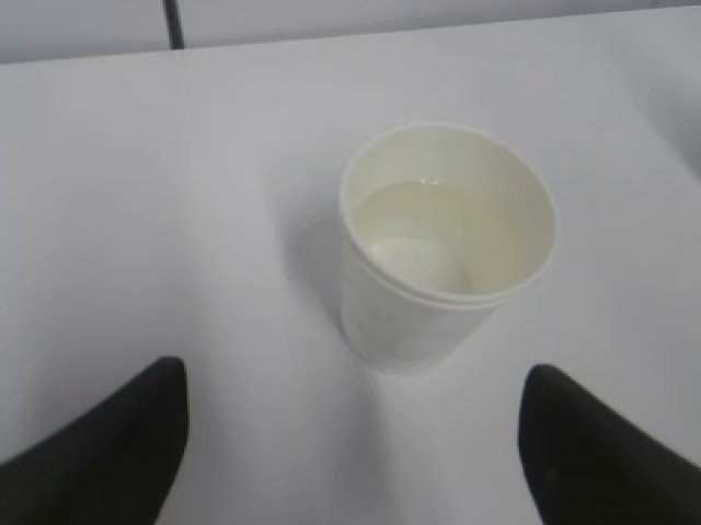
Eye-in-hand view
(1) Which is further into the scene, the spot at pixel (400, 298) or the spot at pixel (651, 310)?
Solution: the spot at pixel (651, 310)
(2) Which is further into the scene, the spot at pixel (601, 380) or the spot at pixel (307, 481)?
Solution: the spot at pixel (601, 380)
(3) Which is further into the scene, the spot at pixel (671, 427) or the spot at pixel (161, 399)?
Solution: the spot at pixel (671, 427)
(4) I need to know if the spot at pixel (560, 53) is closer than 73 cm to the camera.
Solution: yes
